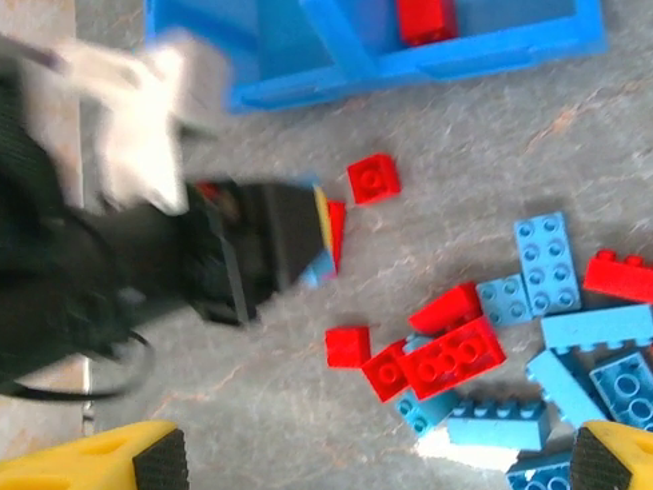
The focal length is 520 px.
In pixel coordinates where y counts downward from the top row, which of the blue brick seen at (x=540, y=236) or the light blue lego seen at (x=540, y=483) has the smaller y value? the blue brick
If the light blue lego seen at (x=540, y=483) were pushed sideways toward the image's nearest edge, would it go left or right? right
